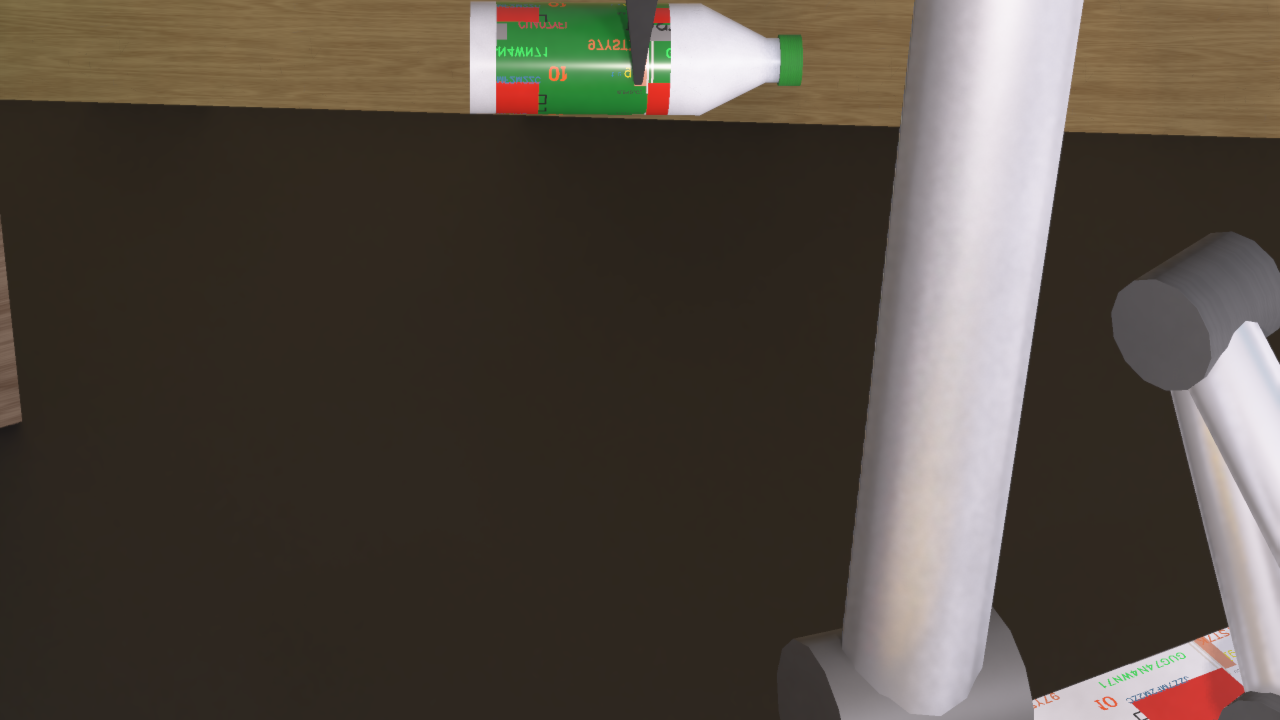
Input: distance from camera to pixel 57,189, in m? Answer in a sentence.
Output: The depth of pixel 57,189 is 4.34m.
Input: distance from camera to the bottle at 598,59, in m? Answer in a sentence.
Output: The depth of the bottle at 598,59 is 1.85m.
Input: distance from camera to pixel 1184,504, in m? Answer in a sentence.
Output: The depth of pixel 1184,504 is 3.76m.
